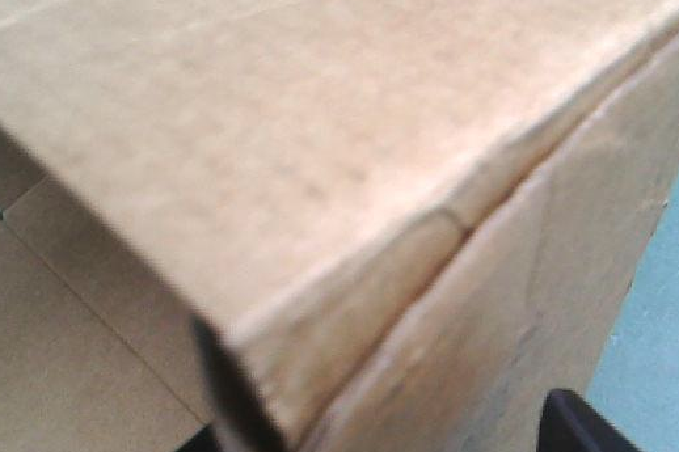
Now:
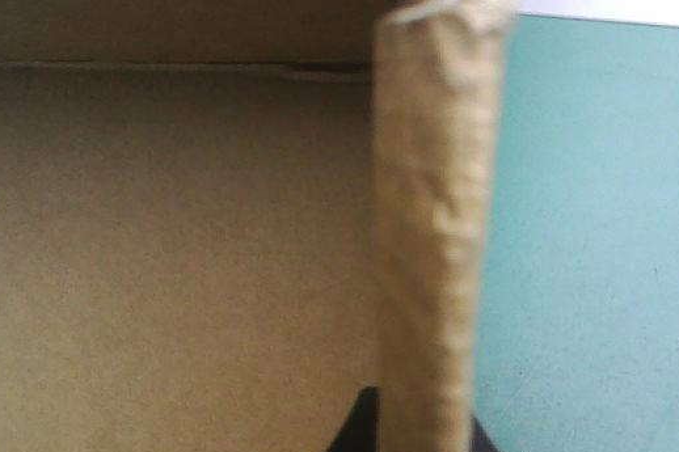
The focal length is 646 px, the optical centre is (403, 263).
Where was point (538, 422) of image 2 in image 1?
out of view
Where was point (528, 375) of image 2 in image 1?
out of view
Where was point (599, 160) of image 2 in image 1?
out of view
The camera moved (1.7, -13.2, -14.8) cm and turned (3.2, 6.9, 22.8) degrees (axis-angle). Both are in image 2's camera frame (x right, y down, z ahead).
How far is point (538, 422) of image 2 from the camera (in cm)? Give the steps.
In image 1: out of view, so can't triangulate
Estimated depth ≈ 42.0 cm
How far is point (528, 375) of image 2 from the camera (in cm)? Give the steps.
In image 1: out of view, so can't triangulate
Estimated depth ≈ 43.3 cm
